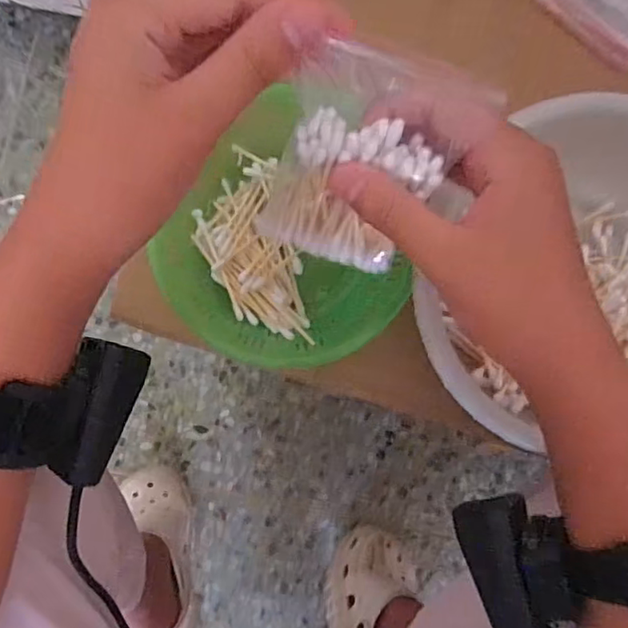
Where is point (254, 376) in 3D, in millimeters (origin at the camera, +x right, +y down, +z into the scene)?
(-86, 92, 799)

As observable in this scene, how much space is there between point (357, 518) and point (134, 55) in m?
0.69

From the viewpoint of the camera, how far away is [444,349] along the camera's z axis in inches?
12.90

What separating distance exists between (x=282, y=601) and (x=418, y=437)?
11.56 inches

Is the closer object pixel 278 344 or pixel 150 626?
pixel 278 344

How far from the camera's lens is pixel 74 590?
0.31 m

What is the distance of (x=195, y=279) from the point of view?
37.0 cm

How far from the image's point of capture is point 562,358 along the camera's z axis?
247mm

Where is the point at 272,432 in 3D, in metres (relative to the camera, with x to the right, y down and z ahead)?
(-0.060, 0.170, 0.795)

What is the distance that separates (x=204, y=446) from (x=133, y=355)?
530mm

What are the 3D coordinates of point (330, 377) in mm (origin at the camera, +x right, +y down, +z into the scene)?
(19, 95, 817)

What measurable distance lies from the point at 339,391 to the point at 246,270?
46.6 cm

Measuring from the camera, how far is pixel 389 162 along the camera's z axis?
24.1 cm

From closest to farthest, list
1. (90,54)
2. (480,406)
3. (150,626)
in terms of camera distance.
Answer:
(90,54)
(480,406)
(150,626)

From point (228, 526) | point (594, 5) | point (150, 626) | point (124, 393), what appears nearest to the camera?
point (124, 393)

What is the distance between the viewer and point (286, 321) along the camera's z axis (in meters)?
0.37

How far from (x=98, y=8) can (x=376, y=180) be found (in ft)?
0.37

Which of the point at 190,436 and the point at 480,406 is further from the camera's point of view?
the point at 190,436

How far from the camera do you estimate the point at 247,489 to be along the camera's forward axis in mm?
772

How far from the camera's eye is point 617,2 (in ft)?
1.44

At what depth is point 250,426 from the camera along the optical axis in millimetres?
790

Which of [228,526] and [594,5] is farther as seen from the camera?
[228,526]

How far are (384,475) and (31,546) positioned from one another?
580mm
